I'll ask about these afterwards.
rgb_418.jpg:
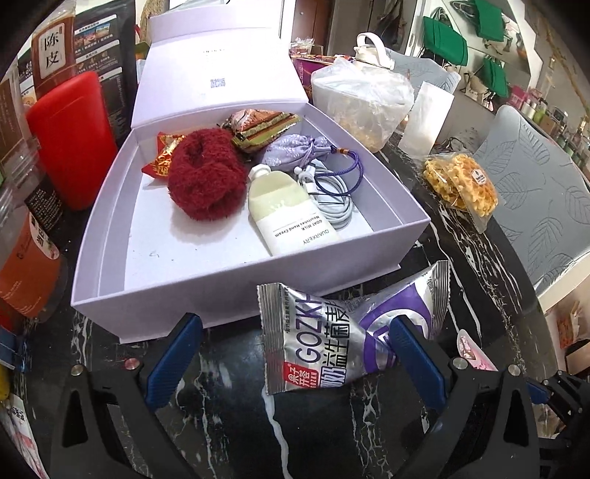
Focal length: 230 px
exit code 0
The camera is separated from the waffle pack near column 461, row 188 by 20.6cm.
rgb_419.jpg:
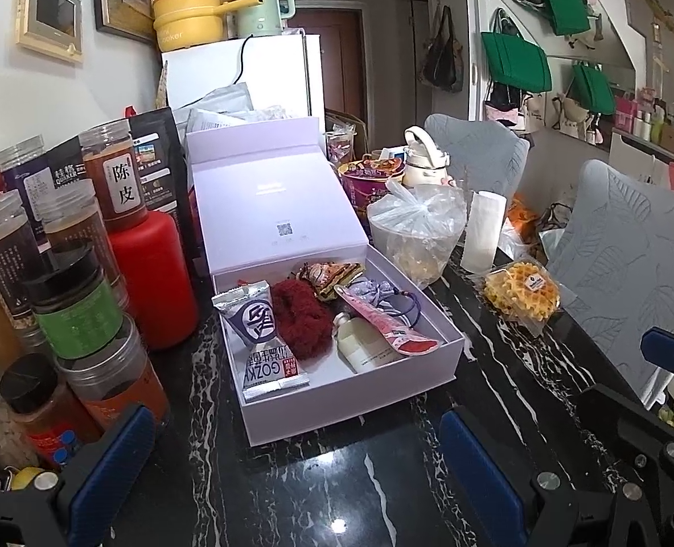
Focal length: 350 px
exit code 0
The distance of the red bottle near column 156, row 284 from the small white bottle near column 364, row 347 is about 23.6cm.
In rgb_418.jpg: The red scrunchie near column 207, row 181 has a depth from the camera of 14.9cm.
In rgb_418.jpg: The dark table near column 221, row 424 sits 9.7cm from the camera.
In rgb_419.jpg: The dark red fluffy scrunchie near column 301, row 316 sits 36.7cm from the camera.
